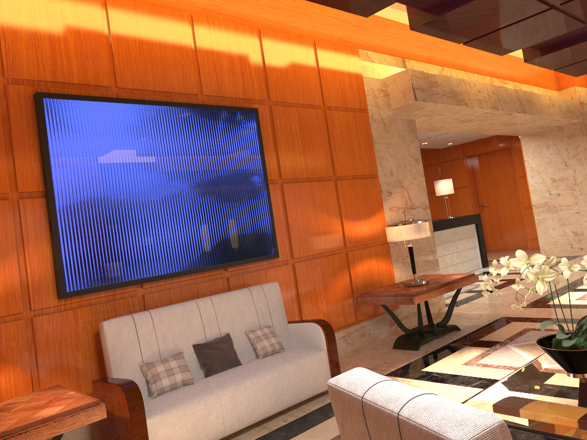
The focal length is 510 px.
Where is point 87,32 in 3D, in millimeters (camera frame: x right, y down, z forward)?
(-1589, -1294, 3927)

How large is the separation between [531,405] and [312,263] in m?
3.17

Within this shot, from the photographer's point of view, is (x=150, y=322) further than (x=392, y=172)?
No

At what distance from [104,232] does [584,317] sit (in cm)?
309

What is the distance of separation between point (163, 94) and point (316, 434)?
2.91m

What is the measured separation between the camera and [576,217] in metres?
10.7

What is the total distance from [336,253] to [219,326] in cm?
187

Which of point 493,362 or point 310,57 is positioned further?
point 310,57

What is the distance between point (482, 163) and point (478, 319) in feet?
28.7

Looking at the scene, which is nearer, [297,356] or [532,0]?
[297,356]

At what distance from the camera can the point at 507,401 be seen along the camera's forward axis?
86.6 inches

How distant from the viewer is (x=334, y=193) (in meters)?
5.56

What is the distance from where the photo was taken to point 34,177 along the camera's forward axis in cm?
352

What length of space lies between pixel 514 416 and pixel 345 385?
1.13 metres

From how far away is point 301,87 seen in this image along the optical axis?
545 cm

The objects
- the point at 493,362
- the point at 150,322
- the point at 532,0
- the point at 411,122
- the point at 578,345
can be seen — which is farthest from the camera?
the point at 411,122

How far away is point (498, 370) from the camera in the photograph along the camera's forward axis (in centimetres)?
410

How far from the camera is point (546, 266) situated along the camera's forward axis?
2.27 meters

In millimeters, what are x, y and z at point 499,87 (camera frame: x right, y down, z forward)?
(3269, -1774, 8058)

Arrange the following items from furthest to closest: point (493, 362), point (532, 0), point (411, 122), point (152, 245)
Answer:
point (411, 122)
point (532, 0)
point (493, 362)
point (152, 245)

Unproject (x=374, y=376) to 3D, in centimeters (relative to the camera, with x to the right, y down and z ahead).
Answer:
(20, 45, 128)

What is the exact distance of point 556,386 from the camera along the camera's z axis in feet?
7.53

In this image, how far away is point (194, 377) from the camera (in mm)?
3728
